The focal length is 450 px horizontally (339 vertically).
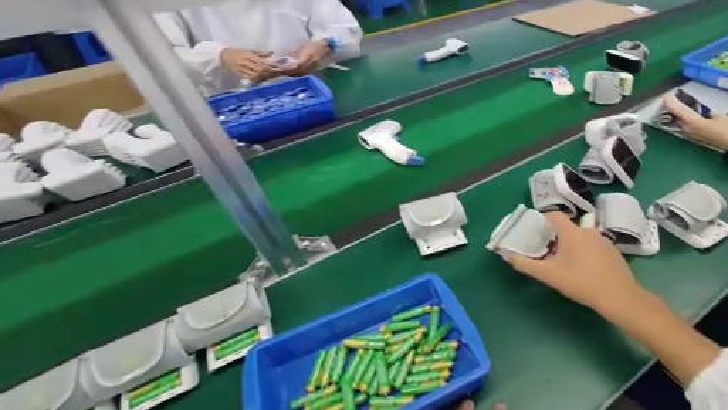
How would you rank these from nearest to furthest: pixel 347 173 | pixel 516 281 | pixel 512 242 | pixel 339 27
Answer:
pixel 512 242 < pixel 516 281 < pixel 347 173 < pixel 339 27

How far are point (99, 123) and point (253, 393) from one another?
829mm

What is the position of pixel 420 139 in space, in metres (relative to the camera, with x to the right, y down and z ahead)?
(0.103, -0.155, 0.842)

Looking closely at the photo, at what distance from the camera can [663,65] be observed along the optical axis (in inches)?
35.03

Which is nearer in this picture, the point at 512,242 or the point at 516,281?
the point at 512,242

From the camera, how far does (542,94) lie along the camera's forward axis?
897 mm

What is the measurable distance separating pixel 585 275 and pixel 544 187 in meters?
0.196

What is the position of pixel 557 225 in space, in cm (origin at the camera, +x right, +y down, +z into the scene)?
(22.4, 3.7, 52.6)

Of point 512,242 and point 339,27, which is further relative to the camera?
point 339,27

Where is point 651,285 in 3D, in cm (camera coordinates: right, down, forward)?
(34.8, 13.4, 55.0)

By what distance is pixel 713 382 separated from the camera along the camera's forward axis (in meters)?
0.373

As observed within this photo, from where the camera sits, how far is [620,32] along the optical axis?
1.056m

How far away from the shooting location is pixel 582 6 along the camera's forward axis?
1.305m

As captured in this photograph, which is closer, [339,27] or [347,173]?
[347,173]

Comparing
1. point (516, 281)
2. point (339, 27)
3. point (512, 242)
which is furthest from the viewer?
point (339, 27)

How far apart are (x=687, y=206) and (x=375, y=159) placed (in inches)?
20.32

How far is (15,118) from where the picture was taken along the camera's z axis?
176.1 centimetres

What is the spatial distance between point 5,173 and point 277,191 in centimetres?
51.8

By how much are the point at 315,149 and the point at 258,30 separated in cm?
62.1

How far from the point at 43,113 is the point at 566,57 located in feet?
5.874

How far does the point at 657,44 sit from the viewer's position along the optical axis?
3.157 feet

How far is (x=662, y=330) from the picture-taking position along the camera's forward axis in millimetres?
421

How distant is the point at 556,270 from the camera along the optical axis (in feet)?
1.615
